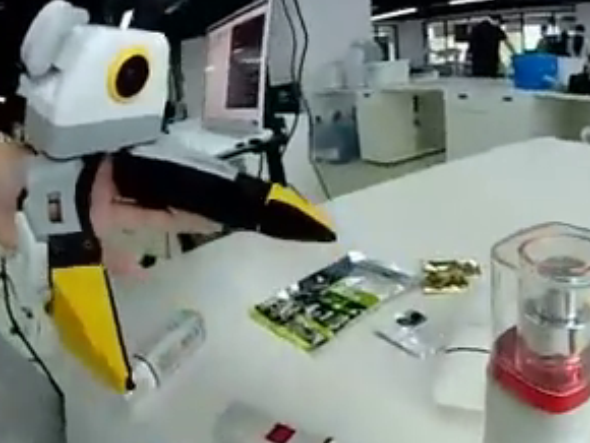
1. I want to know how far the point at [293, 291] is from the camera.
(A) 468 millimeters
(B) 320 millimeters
A
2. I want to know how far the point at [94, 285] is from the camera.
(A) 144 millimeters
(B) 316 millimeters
A
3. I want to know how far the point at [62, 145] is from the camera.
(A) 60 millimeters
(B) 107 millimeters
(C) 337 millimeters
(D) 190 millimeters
D
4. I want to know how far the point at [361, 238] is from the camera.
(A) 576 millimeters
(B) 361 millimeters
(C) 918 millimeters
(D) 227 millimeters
A
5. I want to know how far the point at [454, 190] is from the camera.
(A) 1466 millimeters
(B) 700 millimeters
B
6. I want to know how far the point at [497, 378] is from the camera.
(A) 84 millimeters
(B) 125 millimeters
B
